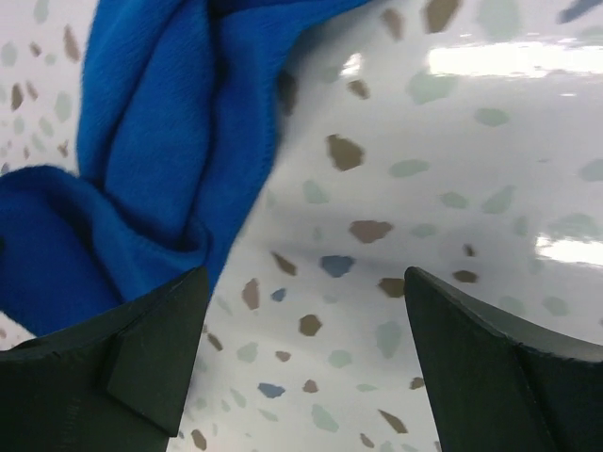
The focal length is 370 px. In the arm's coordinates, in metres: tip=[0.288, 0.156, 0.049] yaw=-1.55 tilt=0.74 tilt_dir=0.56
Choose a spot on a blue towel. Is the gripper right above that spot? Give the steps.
Blue towel: pixel (176, 134)
Going straight down, the gripper lands at: (342, 247)
Gap right in the picture ≈ -0.072 m
Gap up in the picture ≈ 0.056 m
Picture right, in the arm's axes = (cos(yaw), sin(yaw)) = (cos(-1.55), sin(-1.55)) = (0.021, -1.000)
Picture up, in the arm's axes = (-sin(yaw), cos(yaw)) = (1.000, 0.021)
Move = gap right · picture right + gap up · picture up = -0.072 · (0.021, -1.000) + 0.056 · (1.000, 0.021) = (0.054, 0.073) m
Goal = tip + move = (0.288, 0.156) + (0.054, 0.073) = (0.342, 0.229) m
Distance to move = √(0.054² + 0.073²) = 0.091 m
Lined up (within 0.02 m)? 0.091 ≥ 0.02, so no
